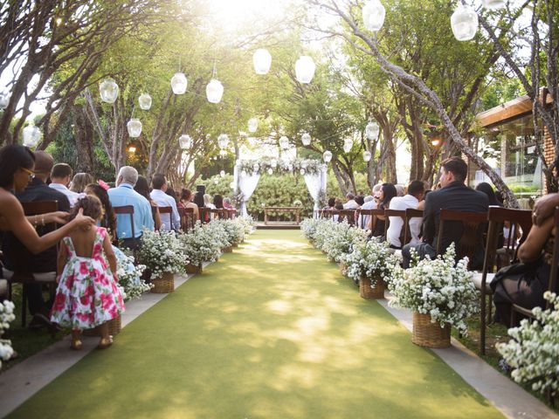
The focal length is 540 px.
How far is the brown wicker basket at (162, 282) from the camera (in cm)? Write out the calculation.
Opposite edges: (152, 282), (174, 282)
Real span ≈ 30.6 cm
Span in pixels = 174 - 152 = 22 px
Distance = focal length × real span / span in pixels = 540 × 30.6 / 22 = 751.1 cm
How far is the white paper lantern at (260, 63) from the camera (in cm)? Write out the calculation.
Opposite edges: (262, 48), (262, 75)
Real span ≈ 40.5 cm
Span in pixels = 75 - 48 = 27 px
Distance = focal length × real span / span in pixels = 540 × 40.5 / 27 = 810.0 cm
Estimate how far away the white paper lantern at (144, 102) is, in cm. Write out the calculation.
Opposite edges: (145, 93), (145, 110)
Real span ≈ 35.7 cm
Span in pixels = 110 - 93 = 17 px
Distance = focal length × real span / span in pixels = 540 × 35.7 / 17 = 1134.0 cm
